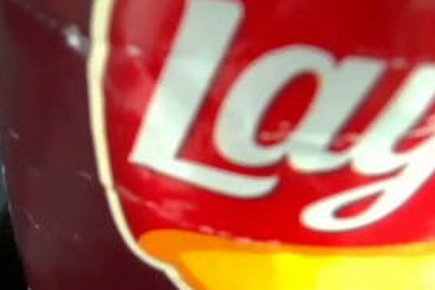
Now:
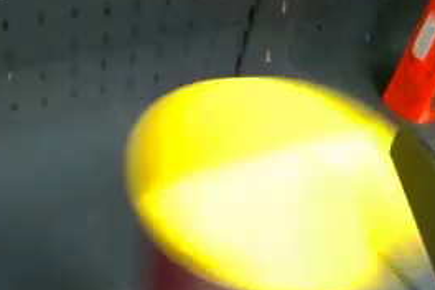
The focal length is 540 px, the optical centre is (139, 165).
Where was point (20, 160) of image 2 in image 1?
out of view
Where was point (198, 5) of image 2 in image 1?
out of view
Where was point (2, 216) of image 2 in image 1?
out of view
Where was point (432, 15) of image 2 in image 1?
out of view
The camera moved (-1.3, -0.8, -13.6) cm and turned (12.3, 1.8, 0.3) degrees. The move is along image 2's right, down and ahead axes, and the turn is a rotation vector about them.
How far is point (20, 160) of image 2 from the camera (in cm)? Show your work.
Match in image 1: out of view, so can't triangulate
Depth by eye ≈ 40.9 cm
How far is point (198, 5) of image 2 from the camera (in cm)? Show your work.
Match in image 1: out of view, so can't triangulate
Depth by eye ≈ 42.6 cm
